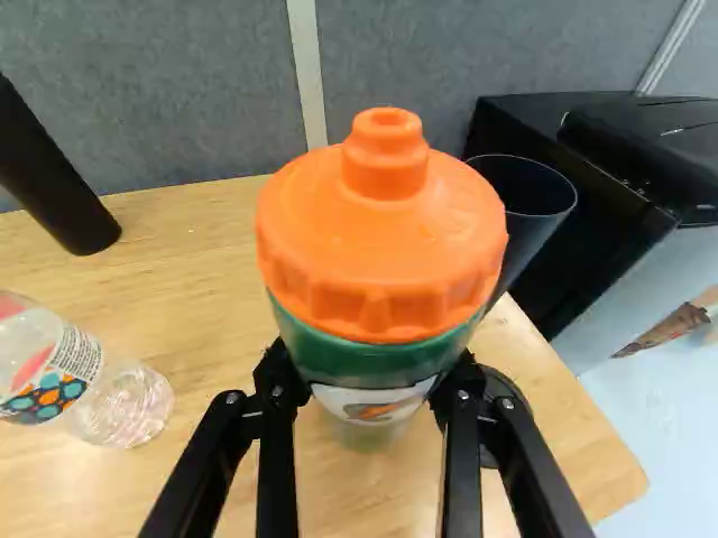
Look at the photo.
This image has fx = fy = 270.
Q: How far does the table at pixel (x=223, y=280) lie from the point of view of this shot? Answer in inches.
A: approximately 13.3 in
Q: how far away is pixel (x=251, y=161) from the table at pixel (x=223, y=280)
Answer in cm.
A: approximately 29.3 cm
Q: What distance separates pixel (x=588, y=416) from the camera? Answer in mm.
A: approximately 247 mm
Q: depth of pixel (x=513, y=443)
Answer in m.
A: approximately 0.106 m
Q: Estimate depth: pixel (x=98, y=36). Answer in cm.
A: approximately 33.4 cm
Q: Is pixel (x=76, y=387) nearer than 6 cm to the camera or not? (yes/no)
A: no
